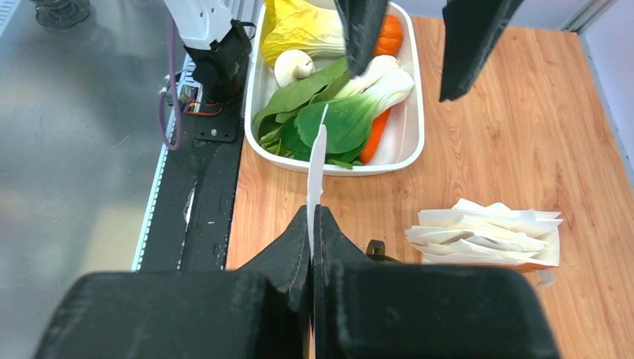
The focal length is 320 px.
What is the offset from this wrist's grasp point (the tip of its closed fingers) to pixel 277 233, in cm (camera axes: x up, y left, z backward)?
(-6.9, 5.0, -34.8)

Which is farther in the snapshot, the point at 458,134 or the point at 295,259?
the point at 458,134

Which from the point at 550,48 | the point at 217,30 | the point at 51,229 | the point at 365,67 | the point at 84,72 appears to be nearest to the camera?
the point at 365,67

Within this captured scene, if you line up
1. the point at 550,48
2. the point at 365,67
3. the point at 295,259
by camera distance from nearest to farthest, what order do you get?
1. the point at 295,259
2. the point at 365,67
3. the point at 550,48

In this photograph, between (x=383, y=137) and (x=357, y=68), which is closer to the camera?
(x=357, y=68)

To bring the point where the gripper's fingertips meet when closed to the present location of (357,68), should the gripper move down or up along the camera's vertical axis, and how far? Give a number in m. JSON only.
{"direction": "up", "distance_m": 0.067}

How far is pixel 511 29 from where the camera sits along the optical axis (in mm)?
709

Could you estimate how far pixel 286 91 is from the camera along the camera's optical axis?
20.67 inches

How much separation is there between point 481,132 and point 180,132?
54.5 centimetres

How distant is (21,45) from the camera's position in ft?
1.922

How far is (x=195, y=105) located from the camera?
567 millimetres

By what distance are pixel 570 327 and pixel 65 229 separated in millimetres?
770

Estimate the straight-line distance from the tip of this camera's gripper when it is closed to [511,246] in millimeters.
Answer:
357

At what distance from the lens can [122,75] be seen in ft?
1.900

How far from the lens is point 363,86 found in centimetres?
55.5

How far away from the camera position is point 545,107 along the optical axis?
24.95 inches

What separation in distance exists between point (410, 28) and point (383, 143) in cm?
21.7

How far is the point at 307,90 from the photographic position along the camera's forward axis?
1.710 feet

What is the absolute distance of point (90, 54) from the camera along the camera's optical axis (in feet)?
1.939

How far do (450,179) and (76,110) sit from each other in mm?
656

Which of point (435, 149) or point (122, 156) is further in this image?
point (435, 149)

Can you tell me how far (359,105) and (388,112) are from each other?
9.5 centimetres

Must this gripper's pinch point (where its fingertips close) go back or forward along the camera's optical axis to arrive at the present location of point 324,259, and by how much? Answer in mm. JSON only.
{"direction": "back", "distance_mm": 65}

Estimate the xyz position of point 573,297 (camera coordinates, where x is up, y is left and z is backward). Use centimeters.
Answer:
(-18.7, -40.6, -49.6)

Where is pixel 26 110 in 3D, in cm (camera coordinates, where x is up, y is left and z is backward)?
(11.4, 48.7, -53.8)

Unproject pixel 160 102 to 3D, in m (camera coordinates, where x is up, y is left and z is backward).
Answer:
(0.132, 0.270, -0.561)

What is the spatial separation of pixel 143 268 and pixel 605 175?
80.5 cm
